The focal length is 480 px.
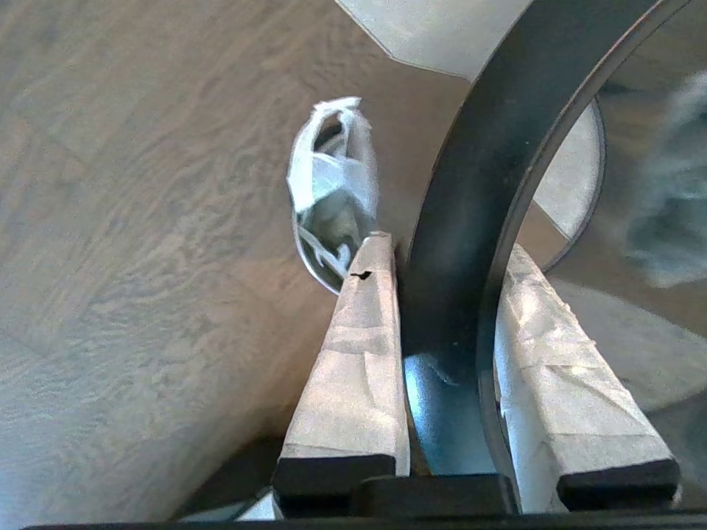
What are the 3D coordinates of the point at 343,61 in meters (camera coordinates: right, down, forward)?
(-0.015, -0.327, 0.774)

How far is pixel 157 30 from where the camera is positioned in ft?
2.431

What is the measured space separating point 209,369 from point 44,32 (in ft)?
1.869

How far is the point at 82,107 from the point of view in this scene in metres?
0.755

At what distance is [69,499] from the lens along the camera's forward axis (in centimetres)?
89.9

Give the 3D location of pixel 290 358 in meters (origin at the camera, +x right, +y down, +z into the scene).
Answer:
(-0.113, 0.169, 0.876)

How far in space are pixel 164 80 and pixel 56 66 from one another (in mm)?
148

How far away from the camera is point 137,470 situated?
89.8cm

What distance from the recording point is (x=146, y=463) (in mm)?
896

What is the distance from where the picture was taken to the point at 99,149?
2.524 feet

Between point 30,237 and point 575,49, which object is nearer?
point 575,49

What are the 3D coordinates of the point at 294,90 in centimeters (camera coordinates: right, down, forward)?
(-9.2, -27.9, 77.7)

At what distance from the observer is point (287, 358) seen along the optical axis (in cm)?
87.5

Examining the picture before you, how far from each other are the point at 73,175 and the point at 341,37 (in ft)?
1.537

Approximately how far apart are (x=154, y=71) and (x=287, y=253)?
1.121ft

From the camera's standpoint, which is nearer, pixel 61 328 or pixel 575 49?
pixel 575 49

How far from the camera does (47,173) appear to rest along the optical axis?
2.528 ft

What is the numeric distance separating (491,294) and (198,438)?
882 millimetres

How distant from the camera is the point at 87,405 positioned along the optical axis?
2.821 feet

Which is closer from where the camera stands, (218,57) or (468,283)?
(468,283)

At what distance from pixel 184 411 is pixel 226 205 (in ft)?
1.248
